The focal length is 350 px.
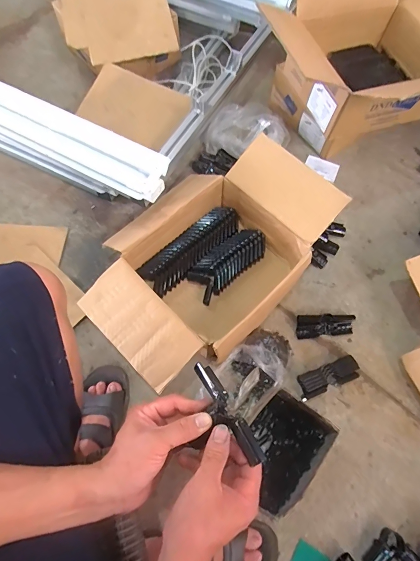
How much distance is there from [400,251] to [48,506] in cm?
91.2

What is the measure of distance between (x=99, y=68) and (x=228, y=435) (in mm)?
1101

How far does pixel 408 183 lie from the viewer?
1.017 m

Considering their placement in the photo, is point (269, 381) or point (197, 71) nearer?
point (269, 381)

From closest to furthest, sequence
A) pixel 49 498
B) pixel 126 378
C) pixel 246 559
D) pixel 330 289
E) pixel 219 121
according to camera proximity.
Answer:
pixel 49 498
pixel 246 559
pixel 126 378
pixel 330 289
pixel 219 121

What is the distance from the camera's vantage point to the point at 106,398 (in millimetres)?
724

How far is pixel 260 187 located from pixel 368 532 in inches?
29.06

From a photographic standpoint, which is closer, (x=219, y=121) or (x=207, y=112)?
(x=207, y=112)

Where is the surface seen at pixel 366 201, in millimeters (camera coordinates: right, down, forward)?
(441, -222, 975)

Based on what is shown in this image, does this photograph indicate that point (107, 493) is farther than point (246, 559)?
No

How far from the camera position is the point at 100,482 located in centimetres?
35.5

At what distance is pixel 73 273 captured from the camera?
881 mm

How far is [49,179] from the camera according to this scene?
3.184 ft

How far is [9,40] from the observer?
126.0 centimetres

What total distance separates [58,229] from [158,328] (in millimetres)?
450

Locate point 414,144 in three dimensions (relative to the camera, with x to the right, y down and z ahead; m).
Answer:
(0.638, -0.423, 1.076)

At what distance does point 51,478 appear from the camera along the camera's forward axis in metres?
0.358

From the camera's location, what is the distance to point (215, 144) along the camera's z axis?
1042mm

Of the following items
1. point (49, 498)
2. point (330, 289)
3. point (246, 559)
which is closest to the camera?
point (49, 498)

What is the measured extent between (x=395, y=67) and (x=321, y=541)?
4.005ft

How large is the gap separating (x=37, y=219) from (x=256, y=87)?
0.872 meters

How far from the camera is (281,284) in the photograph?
2.383 feet

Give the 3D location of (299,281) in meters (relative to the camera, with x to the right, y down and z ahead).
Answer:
(0.224, 0.003, 0.865)
